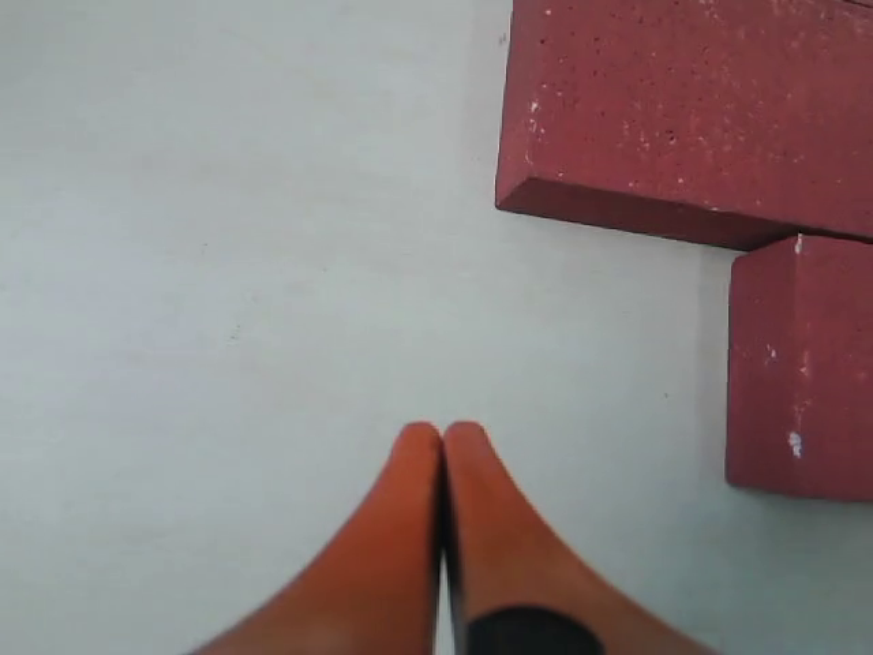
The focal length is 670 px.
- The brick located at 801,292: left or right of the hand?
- Right
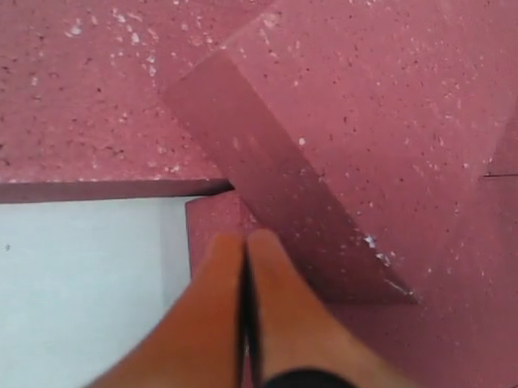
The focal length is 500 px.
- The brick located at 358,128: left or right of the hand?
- Right
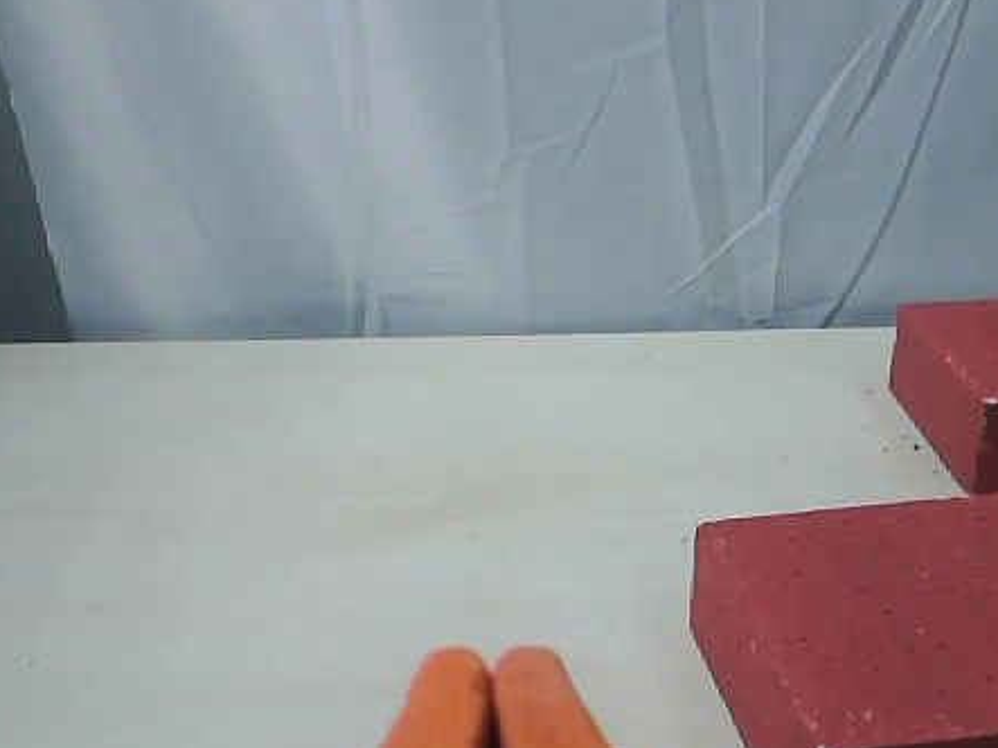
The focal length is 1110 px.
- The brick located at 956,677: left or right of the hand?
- Right
